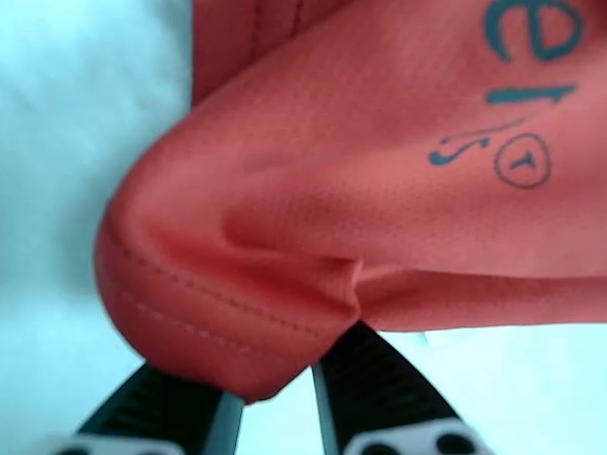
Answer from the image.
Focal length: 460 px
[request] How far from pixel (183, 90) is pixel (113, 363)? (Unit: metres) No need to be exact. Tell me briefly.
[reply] Around 0.08 m, point to point.
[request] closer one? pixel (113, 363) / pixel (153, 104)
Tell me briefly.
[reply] It's pixel (153, 104).
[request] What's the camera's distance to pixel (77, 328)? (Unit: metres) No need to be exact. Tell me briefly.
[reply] It's roughly 0.12 m from the lens.
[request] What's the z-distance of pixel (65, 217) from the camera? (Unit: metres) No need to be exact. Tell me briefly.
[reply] Somewhere near 0.10 m.
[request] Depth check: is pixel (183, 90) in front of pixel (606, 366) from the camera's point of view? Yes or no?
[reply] Yes.
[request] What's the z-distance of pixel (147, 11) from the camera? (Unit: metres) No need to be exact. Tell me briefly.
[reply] About 0.08 m.
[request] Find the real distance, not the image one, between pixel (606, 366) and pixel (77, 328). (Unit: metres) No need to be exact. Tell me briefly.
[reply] I'd say 0.15 m.
